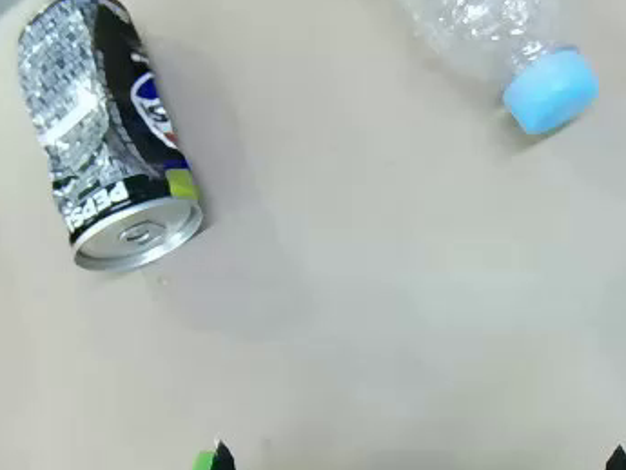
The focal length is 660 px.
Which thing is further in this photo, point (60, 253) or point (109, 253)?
point (60, 253)

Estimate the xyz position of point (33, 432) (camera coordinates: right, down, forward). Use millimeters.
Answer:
(-128, 85, 269)

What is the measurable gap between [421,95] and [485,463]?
144 millimetres

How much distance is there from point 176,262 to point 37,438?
4.08 inches

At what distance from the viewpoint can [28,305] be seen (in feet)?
0.93

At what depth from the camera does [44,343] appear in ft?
0.91

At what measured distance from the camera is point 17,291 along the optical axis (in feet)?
0.94

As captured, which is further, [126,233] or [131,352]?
[131,352]

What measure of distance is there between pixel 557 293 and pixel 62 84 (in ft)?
0.68

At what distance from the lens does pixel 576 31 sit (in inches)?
9.73

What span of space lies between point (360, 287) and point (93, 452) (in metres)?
0.13

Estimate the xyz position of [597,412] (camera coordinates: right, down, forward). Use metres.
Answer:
(0.103, 0.063, 0.216)

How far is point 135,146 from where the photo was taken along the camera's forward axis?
0.773ft

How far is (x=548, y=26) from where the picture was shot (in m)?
0.22

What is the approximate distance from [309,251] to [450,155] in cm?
6.6

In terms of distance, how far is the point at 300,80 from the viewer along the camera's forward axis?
0.888ft

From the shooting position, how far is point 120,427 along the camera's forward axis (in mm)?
259

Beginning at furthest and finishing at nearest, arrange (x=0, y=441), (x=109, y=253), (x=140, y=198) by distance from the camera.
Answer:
1. (x=0, y=441)
2. (x=109, y=253)
3. (x=140, y=198)

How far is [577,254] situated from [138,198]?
160mm

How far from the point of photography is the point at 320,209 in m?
0.26

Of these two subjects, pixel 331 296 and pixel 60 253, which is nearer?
pixel 331 296

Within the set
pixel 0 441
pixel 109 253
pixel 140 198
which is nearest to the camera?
pixel 140 198

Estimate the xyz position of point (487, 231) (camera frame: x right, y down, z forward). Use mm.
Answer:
(65, -2, 240)
